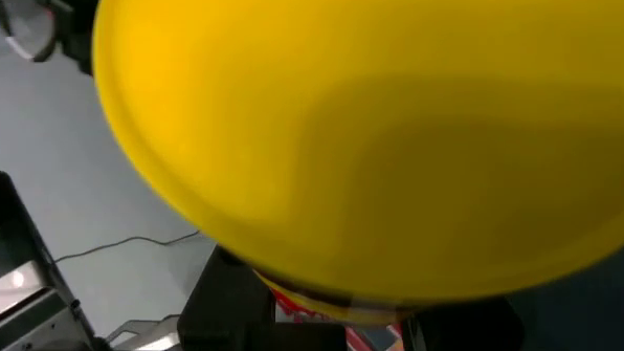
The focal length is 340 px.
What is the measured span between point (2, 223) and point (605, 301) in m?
0.690

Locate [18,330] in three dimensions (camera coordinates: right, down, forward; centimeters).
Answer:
(-36.7, 19.4, 42.0)

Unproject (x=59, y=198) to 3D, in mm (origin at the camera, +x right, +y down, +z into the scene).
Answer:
(-1054, 96, 1400)

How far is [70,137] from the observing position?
5.069ft

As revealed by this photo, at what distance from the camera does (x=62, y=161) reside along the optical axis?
1485 mm

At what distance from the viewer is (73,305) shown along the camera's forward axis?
0.454 metres

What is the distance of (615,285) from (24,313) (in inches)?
24.22

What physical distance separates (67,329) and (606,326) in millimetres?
566

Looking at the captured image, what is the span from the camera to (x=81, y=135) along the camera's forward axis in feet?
5.078

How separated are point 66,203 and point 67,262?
258 mm

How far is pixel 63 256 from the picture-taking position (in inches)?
50.51

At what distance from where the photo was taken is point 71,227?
133.3 centimetres

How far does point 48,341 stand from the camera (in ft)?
1.395

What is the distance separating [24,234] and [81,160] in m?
1.180

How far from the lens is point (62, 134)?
155.9 centimetres

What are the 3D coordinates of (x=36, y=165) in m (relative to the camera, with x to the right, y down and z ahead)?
(-1.228, -0.047, 1.491)

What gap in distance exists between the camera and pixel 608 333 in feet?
0.801
